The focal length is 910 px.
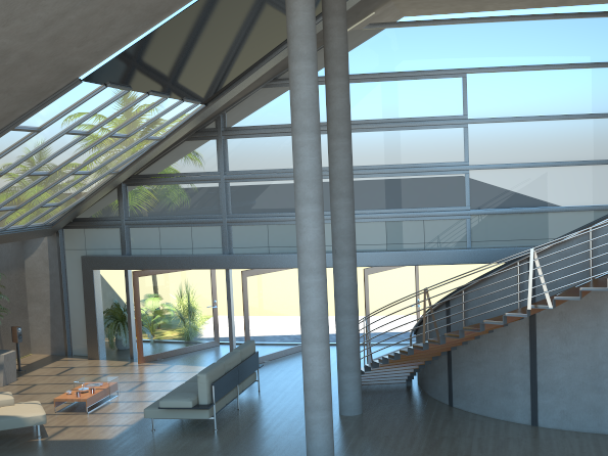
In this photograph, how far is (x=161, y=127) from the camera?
1703 centimetres

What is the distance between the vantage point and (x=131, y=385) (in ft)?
56.7

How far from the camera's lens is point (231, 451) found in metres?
12.8

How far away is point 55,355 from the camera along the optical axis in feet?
68.2

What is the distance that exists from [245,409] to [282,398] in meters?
0.87

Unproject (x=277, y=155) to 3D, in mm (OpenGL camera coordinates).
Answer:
(-529, 1453, -18482)

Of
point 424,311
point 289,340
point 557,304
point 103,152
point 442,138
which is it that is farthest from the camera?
point 289,340

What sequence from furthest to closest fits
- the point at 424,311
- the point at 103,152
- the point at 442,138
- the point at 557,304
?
the point at 442,138
the point at 103,152
the point at 424,311
the point at 557,304

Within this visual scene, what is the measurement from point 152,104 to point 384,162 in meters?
4.91

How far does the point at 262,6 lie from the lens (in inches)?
535

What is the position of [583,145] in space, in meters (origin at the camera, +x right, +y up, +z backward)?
(5.44, 1.60, -17.41)

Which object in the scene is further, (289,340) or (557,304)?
(289,340)

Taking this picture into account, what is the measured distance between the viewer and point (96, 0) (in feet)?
34.2

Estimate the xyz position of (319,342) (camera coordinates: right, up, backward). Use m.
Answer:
(0.20, -1.51, -11.97)

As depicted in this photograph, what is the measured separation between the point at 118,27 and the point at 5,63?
1488 millimetres

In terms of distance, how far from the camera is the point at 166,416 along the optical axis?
45.8 feet

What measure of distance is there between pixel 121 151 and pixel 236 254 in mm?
3179

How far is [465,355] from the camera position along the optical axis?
46.3 ft

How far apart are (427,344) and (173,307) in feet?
27.4

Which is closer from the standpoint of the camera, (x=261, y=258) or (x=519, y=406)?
(x=519, y=406)

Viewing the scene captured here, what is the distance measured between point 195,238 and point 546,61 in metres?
7.94

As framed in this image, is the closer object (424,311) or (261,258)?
(424,311)

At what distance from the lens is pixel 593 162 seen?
1738cm
